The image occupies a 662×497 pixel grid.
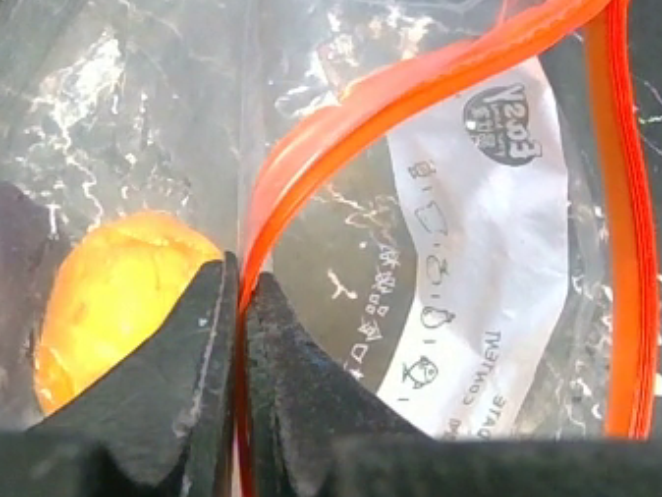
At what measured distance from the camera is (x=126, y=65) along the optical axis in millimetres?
247

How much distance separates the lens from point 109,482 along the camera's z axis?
0.128 ft

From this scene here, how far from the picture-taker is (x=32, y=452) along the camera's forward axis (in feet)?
0.107

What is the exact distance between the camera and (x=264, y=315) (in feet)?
0.388

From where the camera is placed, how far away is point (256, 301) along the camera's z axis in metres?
0.124

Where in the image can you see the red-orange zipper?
(617, 191)

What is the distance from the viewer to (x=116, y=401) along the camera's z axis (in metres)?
0.086

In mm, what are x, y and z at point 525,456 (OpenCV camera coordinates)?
(7, 8, 34)

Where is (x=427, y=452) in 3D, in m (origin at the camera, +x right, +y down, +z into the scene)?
(0.004, 0.008, 0.034)

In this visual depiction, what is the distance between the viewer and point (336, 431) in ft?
0.268

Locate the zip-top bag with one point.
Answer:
(220, 52)

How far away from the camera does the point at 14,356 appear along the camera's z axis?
230 mm
